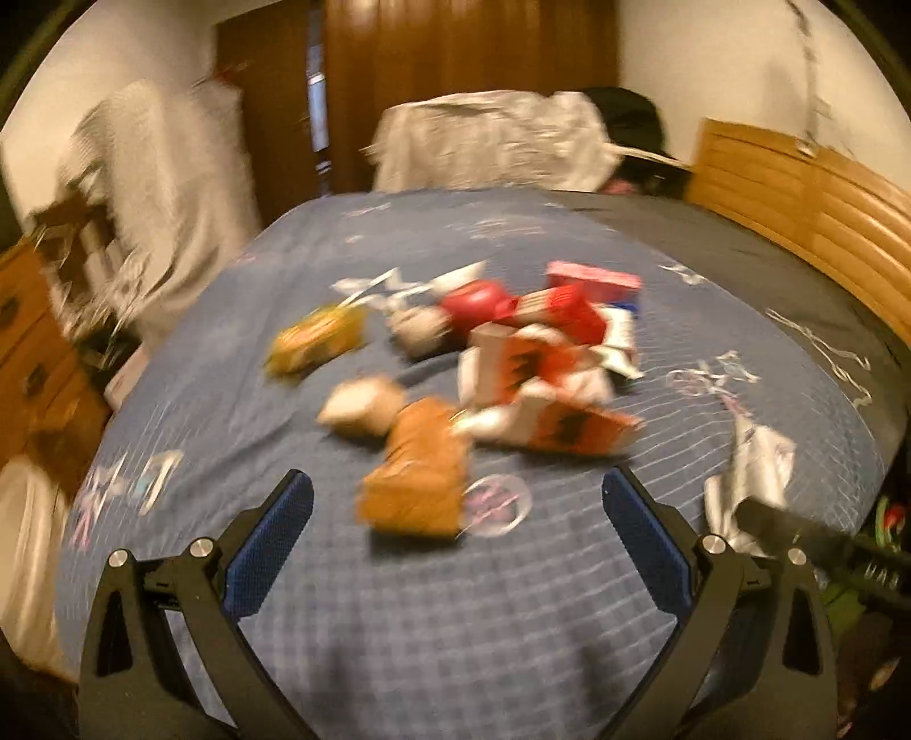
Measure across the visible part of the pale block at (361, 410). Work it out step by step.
Real span: about 4.8 cm
Opposite edges: (347, 434), (382, 376)
Apparent span = sqrt((382 - 347)^2 + (434 - 376)^2) = 68 px
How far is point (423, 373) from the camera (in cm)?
29.9
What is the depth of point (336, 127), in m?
1.511
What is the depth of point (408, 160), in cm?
128.6
